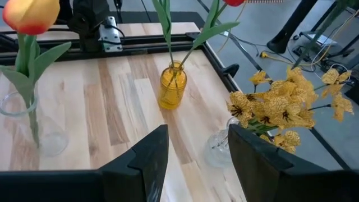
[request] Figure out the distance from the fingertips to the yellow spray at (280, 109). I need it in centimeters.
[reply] about 10.1 centimeters
